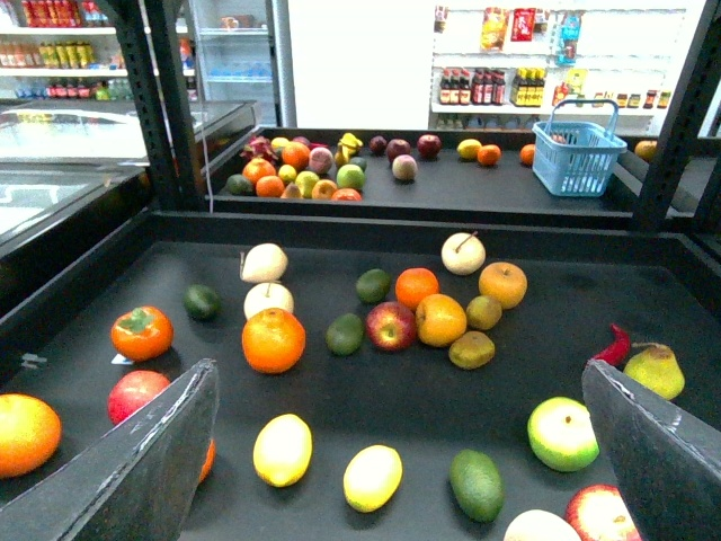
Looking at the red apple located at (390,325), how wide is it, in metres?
Just about 0.077 m.
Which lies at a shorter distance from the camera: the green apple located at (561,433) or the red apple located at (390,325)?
The green apple is nearer the lens.
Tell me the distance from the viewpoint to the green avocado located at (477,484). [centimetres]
The depth is 48.6 cm.
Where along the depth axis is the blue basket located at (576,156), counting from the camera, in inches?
Somewhere near 48.4 in.
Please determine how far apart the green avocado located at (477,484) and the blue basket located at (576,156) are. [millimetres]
I'd say 1041 mm.
